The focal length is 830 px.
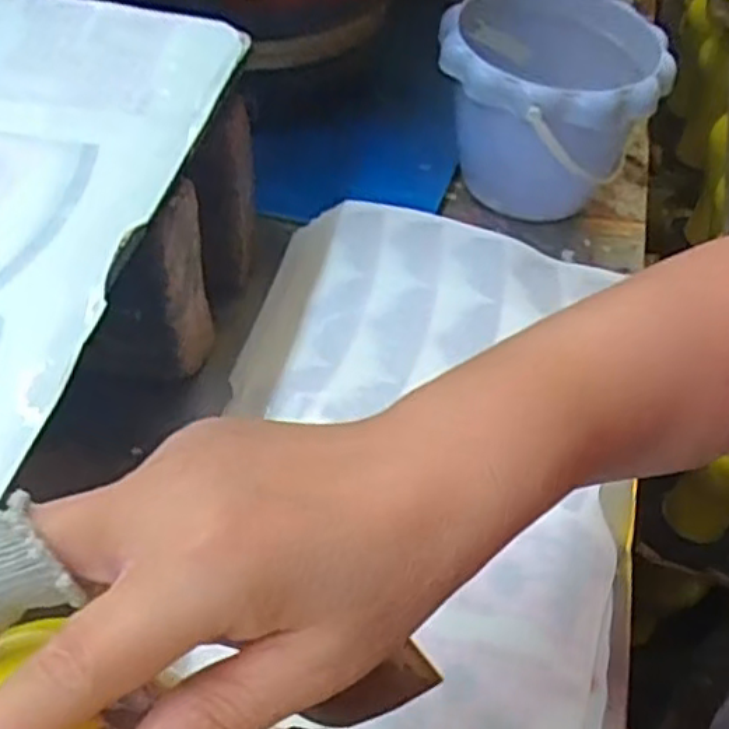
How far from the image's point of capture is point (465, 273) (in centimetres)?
60.6

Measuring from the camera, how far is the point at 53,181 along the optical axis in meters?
0.428

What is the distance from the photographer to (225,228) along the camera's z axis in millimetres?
558

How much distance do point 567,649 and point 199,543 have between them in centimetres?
28.0

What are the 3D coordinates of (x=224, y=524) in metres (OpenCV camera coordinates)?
(-0.033, 0.039, 0.196)

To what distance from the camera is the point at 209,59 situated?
1.678 ft

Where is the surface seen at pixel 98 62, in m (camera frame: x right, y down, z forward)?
(-0.140, -0.155, 0.499)

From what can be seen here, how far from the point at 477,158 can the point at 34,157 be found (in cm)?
34.4

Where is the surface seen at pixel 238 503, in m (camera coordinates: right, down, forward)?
(-0.030, 0.035, 0.203)

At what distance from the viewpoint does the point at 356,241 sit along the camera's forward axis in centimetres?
62.3

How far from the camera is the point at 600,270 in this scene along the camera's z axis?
632 millimetres

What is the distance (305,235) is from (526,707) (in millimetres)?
380

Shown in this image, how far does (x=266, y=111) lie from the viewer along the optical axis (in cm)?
68.3

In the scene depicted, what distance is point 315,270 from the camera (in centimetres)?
60.6

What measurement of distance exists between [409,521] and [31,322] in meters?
0.214

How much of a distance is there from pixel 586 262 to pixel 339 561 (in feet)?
1.568

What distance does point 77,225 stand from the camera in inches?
16.07
